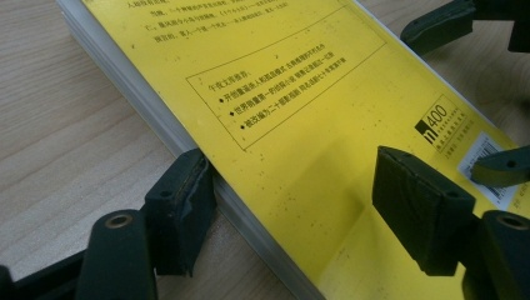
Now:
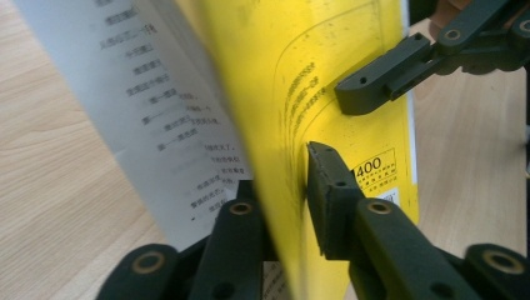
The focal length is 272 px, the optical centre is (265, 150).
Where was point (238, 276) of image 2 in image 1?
on the gripper
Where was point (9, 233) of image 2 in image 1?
out of view
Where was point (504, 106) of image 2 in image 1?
out of view
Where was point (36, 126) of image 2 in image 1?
out of view
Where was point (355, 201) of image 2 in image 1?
on the gripper
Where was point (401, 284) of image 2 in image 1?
on the gripper
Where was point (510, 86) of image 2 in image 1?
out of view
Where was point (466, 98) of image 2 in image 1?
out of view
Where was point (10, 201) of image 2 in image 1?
out of view
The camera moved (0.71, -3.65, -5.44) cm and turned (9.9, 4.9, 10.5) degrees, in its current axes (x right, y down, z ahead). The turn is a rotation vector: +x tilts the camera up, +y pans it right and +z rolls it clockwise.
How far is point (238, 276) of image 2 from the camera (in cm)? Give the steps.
Same point in image 1: it moves with the camera, so can't triangulate
Estimated depth ≈ 5.1 cm
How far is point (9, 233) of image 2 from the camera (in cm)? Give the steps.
Same point in image 1: out of view, so can't triangulate
Estimated depth ≈ 15.6 cm
